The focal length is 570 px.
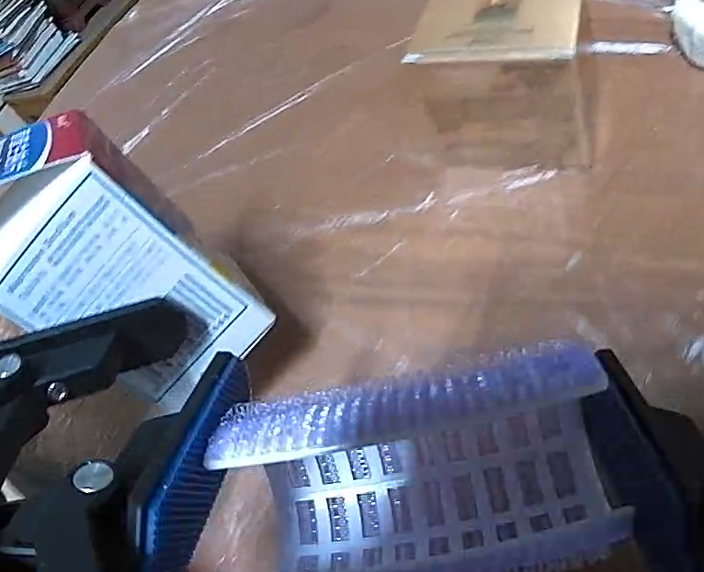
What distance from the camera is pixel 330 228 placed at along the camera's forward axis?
22.4 cm

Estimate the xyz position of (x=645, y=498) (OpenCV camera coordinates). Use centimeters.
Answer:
(4.4, 3.4, 7.5)

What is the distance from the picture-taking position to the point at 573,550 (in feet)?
0.263

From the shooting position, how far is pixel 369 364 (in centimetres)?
18.7

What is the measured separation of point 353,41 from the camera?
28.8cm

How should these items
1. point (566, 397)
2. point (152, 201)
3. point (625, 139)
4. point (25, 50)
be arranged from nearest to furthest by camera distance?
point (566, 397) < point (152, 201) < point (625, 139) < point (25, 50)

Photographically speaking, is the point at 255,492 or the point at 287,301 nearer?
the point at 255,492

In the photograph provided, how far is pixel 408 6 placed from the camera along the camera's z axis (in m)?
0.287

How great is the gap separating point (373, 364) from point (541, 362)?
0.320ft

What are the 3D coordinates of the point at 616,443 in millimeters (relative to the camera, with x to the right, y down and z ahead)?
(44, 28, 86)

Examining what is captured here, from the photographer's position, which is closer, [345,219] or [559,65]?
[559,65]

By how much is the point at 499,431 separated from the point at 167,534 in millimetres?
58

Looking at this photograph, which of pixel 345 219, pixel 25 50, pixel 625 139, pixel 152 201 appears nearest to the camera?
pixel 152 201

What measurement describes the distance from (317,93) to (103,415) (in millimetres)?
185

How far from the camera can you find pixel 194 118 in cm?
30.8

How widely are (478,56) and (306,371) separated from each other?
0.119 m

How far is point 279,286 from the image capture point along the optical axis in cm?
21.9

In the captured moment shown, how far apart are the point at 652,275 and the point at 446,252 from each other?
0.072 m

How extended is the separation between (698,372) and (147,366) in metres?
0.157

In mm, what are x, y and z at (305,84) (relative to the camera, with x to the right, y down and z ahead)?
(-26, -105, 283)

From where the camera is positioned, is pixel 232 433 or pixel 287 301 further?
pixel 287 301

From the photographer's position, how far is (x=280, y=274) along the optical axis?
222mm

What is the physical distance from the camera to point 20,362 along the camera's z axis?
0.116m
